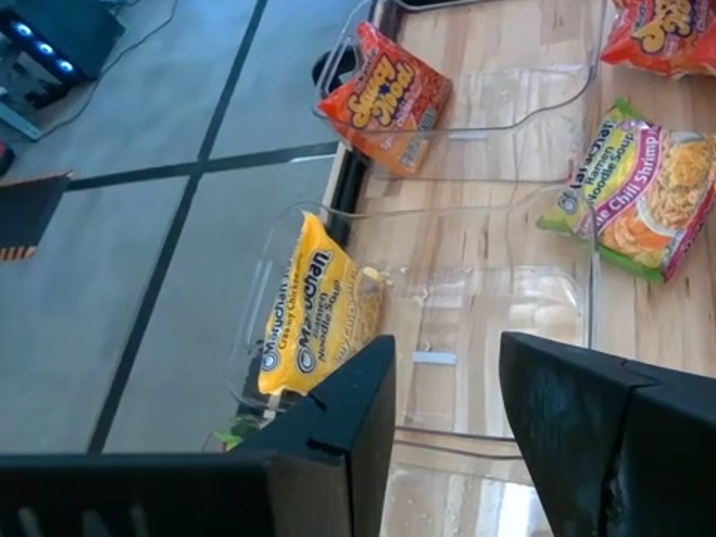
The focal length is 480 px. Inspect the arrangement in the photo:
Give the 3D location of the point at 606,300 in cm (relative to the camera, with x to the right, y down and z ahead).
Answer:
(19.9, 2.6, 37.0)

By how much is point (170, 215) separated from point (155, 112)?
28.12 inches

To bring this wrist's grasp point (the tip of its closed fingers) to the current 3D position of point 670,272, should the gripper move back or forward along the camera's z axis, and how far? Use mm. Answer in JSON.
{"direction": "forward", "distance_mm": 225}

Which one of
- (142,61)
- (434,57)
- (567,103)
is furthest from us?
(142,61)

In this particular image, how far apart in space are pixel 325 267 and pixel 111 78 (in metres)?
2.939

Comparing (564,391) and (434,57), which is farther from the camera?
(434,57)

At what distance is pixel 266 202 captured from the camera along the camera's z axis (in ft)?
5.872

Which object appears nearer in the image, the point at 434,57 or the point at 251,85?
the point at 434,57

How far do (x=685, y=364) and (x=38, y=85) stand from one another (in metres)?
3.452

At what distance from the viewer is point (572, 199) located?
393 millimetres

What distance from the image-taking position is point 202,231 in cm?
187.0

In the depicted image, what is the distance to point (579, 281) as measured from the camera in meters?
0.386

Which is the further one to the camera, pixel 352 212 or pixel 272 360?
pixel 352 212

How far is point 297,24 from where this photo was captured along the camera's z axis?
7.336 feet

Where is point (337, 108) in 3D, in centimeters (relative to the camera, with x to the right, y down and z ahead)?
(-1.8, -15.2, 46.2)

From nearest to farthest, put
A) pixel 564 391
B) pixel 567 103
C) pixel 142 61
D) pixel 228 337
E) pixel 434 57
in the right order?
pixel 564 391
pixel 567 103
pixel 434 57
pixel 228 337
pixel 142 61

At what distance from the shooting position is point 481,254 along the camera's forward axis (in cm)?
43.9

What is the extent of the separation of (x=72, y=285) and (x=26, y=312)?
0.246 metres

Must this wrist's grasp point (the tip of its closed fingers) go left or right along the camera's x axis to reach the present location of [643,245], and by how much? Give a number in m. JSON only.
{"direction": "right", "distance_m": 0.194}

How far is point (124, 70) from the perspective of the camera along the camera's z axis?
2759mm

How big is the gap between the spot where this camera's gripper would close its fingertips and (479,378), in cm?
29.9

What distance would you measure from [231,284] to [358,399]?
1662 millimetres

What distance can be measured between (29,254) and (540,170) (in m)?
2.509

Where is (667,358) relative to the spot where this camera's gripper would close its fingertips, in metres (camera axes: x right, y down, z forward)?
(0.205, 0.045, 0.222)

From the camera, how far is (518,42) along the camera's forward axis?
21.22 inches

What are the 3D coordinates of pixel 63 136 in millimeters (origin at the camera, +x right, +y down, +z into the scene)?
(-1560, -702, 2707)

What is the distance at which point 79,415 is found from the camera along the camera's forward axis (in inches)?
67.14
